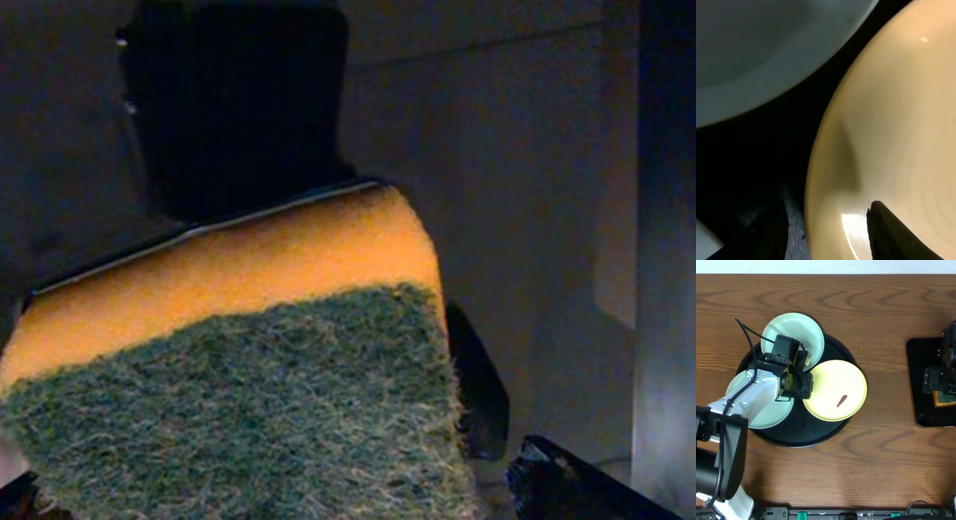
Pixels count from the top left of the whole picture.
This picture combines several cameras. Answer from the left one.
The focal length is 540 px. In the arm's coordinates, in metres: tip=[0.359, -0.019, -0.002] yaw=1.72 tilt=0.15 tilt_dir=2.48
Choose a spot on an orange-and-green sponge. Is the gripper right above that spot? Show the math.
Orange-and-green sponge: pixel (253, 396)
Going straight down, the gripper lands at: (281, 491)
Offset right in the picture: about -0.006 m
Offset up in the picture: about 0.030 m
Picture right, in the arm's axes = (cos(yaw), sin(yaw)) = (cos(1.72), sin(1.72)) = (-0.149, 0.989)
Picture up, in the arm's axes = (-sin(yaw), cos(yaw)) = (-0.989, -0.149)
Move = offset right * picture right + offset up * picture up = -0.006 * (-0.149, 0.989) + 0.030 * (-0.989, -0.149) = (-0.029, -0.010) m
Goal = tip + move = (0.359, -0.019) + (-0.029, -0.010) = (0.330, -0.029) m
Length of the move = sqrt((-0.029)^2 + (-0.010)^2) = 0.031 m
Lined up (within 0.02 m)? 0.031 >= 0.02, so no
